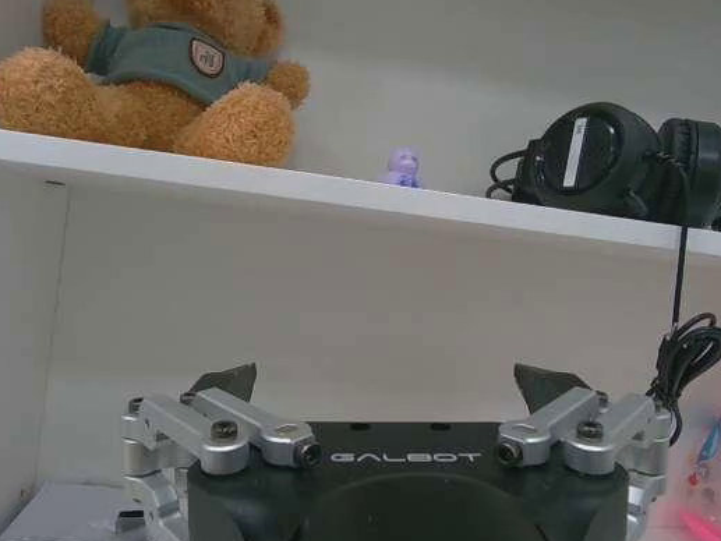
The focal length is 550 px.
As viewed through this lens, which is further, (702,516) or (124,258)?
(702,516)

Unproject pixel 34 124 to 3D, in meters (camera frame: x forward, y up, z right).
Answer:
(0.339, 0.092, -0.206)

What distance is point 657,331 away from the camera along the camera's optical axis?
680 mm

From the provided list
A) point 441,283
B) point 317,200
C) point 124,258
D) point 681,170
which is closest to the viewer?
point 317,200

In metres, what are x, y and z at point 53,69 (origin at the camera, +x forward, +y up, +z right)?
(0.338, 0.128, -0.195)

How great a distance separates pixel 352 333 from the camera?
0.61 metres

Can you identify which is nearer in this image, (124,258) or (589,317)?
(124,258)

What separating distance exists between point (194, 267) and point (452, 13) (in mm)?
403

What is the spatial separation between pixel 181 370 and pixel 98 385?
0.09 meters

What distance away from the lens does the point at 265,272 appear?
23.22 inches

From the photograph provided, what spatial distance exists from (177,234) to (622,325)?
0.53m

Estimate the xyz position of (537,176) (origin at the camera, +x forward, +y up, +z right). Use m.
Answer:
(0.465, 0.081, 0.152)

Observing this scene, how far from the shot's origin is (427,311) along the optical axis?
624 millimetres

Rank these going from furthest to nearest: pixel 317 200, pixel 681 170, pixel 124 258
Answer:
1. pixel 124 258
2. pixel 681 170
3. pixel 317 200

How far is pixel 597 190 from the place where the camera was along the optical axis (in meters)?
0.42

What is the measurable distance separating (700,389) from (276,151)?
2.060 ft

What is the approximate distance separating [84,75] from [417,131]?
0.35m

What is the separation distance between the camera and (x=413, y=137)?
0.61 meters

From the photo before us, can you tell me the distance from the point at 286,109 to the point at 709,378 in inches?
25.11

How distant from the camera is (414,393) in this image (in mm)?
628

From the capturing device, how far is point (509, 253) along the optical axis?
2.092ft

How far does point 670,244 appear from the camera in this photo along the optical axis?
40.4cm

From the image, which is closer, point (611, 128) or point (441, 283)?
point (611, 128)
